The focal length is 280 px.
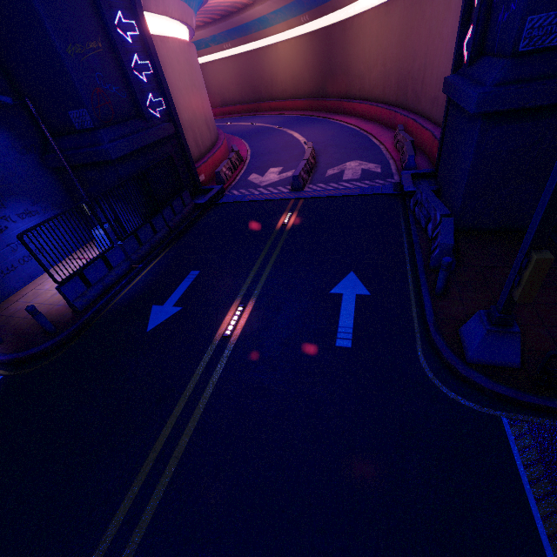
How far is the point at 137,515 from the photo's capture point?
4.62m

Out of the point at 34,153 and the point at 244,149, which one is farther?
the point at 244,149

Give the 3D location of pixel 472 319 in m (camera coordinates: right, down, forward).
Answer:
(3.95, 0.84, 5.68)

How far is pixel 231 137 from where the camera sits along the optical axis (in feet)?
100

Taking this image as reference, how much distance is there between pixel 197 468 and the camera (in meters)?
5.03

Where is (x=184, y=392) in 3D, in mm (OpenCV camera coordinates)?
(-2147, 2582, 6332)

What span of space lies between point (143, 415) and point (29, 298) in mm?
7991

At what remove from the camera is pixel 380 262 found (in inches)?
349

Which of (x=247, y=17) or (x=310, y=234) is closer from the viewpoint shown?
(x=310, y=234)

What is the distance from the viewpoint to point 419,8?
16.2 m

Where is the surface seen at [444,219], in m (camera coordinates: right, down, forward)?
(4.88, -1.73, 8.20)

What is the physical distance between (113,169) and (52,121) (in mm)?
2997

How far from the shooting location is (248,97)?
44375 mm

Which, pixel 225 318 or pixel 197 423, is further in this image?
pixel 225 318

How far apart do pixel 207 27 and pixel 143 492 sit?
51532 mm

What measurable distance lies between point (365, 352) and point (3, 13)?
1533 cm

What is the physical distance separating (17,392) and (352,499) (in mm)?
8340

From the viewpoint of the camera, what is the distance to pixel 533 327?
5906 mm

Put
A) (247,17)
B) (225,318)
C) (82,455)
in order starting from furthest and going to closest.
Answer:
(247,17) > (225,318) > (82,455)

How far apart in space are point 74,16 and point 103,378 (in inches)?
486

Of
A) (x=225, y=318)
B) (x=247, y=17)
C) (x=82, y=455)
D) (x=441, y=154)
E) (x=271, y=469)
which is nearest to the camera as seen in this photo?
(x=271, y=469)

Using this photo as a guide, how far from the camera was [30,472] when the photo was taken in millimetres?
5484

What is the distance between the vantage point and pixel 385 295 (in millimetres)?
7668
